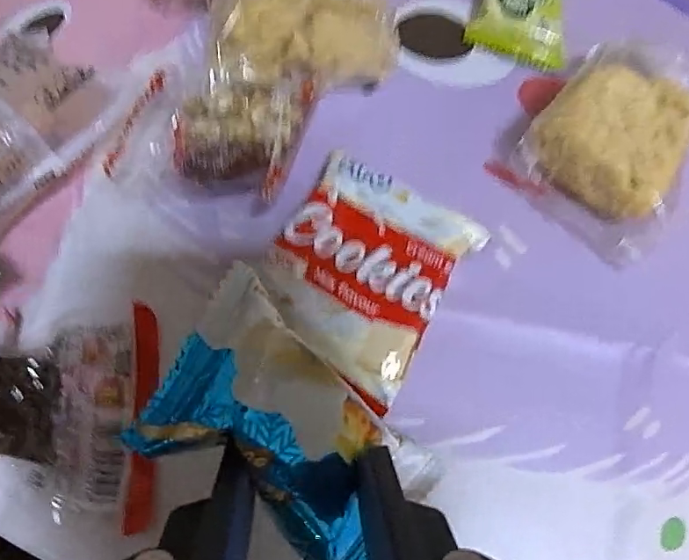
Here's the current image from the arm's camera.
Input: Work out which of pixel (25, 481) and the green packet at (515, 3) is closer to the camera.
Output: Pixel (25, 481) sits closer.
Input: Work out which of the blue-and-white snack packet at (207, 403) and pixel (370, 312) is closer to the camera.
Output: The blue-and-white snack packet at (207, 403) sits closer.
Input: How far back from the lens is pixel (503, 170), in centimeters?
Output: Somewhere near 21.3 centimetres.
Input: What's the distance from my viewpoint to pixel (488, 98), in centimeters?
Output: 22.8 centimetres.
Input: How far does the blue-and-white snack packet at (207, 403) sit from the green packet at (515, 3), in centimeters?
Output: Roughly 23.4 centimetres.
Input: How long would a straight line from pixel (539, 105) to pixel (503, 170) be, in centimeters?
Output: Approximately 4.4 centimetres.
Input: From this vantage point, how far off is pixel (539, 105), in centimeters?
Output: That's 22.6 centimetres.
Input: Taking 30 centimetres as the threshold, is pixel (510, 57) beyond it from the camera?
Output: no
